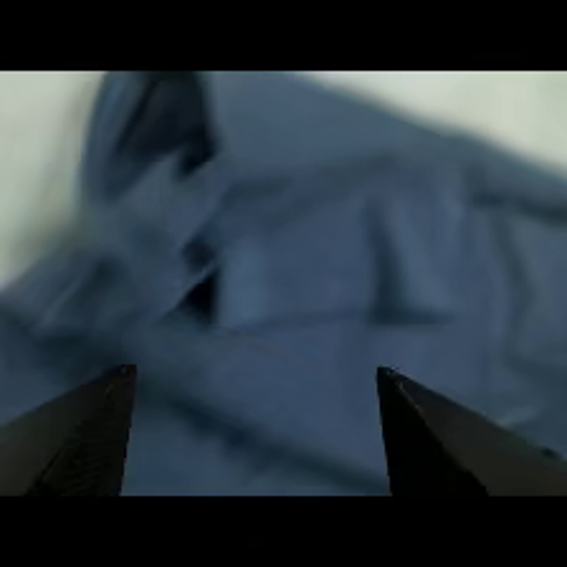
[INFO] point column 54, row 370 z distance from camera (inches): 10.2
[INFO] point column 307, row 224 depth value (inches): 12.4
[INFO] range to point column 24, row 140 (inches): 9.7
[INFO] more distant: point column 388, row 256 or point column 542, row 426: point column 542, row 426
